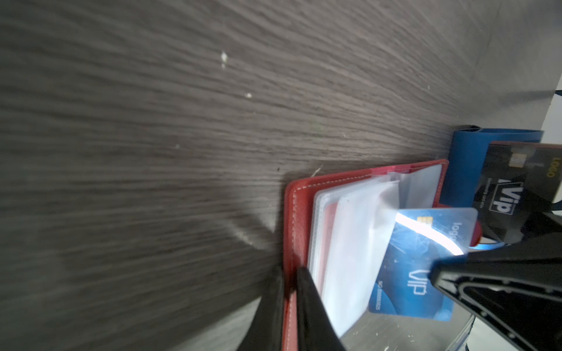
whats the distance to the dark credit card at (517,179) from the gripper fingers -> around 21.5 cm
In 3D, how far are the fingertips from the light blue credit card at (416,273)? -> around 8.5 cm
